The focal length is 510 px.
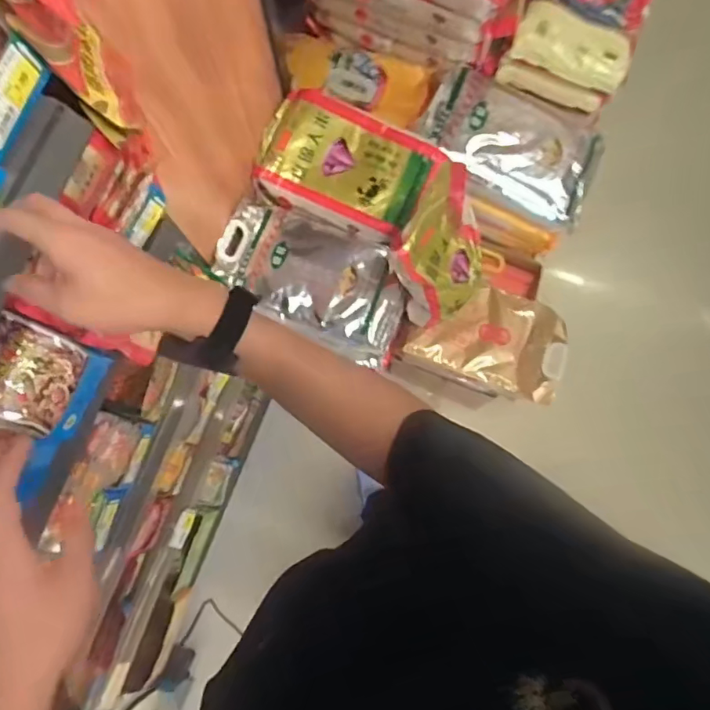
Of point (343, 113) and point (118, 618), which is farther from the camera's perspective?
point (343, 113)

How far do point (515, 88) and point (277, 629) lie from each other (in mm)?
1340

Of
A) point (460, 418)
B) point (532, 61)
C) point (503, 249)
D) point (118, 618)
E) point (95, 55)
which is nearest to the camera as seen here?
point (95, 55)

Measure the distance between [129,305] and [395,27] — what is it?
49.15 inches

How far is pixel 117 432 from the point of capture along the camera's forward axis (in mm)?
780

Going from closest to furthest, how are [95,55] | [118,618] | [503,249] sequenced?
[95,55], [118,618], [503,249]

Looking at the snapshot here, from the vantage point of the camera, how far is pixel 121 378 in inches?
32.37

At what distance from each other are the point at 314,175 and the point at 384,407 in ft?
2.924

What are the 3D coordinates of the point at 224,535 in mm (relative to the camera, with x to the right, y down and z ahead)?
(-353, 489, 1372)

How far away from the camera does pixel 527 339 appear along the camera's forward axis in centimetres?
125.9

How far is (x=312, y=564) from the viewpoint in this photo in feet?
1.627

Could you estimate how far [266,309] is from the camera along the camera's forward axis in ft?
3.731

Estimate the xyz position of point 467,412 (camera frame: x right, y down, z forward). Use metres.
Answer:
(0.361, 0.185, 1.629)

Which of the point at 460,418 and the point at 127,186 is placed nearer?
the point at 127,186

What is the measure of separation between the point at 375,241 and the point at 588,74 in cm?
67.1

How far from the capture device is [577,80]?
4.019 ft

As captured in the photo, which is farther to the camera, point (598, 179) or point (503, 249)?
point (503, 249)

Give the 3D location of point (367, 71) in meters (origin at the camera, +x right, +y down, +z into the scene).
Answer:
(0.033, -0.765, 1.368)

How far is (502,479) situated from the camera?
38.4 cm

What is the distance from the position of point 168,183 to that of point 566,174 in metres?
0.955

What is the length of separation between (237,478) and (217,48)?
3.307 feet

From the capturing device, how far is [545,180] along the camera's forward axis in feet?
4.161

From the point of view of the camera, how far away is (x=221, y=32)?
2.786 feet
